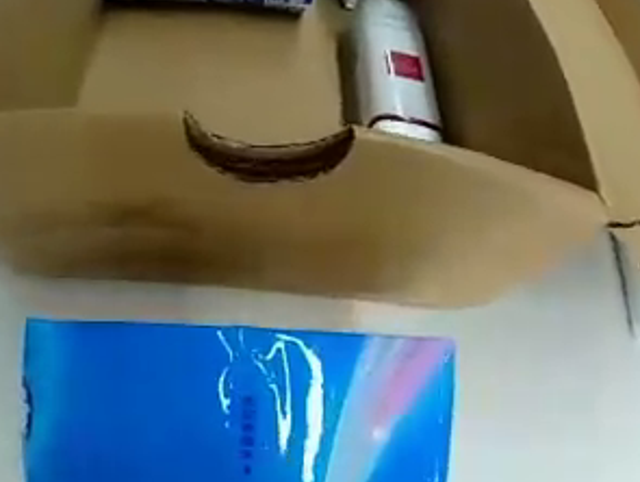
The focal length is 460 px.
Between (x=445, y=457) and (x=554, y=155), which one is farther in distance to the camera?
(x=554, y=155)

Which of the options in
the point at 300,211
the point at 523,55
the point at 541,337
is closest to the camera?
the point at 300,211

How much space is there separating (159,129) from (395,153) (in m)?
0.04

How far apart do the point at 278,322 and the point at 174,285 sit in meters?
0.04

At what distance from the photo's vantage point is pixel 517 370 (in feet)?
0.55

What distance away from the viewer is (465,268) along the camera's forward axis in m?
0.13

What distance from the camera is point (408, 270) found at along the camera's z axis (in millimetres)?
132

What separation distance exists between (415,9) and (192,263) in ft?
0.52

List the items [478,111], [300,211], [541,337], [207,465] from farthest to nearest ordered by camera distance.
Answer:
[541,337]
[478,111]
[300,211]
[207,465]

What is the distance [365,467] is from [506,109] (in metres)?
0.11

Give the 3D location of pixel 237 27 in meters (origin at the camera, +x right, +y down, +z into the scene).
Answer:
(-0.033, -0.105, 0.203)

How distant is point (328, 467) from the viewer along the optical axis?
7.8 centimetres

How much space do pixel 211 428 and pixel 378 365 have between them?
3.5cm

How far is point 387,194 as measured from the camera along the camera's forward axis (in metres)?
0.09

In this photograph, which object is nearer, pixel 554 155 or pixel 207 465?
pixel 207 465

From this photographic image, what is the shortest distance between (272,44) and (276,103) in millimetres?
38

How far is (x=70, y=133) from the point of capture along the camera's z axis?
71 mm

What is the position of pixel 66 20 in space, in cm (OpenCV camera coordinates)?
(-9.0, -9.4, 14.7)

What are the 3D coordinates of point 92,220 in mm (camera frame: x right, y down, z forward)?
(-54, -7, 102)

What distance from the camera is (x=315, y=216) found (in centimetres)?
10.3

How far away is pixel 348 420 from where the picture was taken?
82mm

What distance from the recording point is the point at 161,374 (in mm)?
78

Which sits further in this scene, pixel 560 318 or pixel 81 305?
pixel 560 318
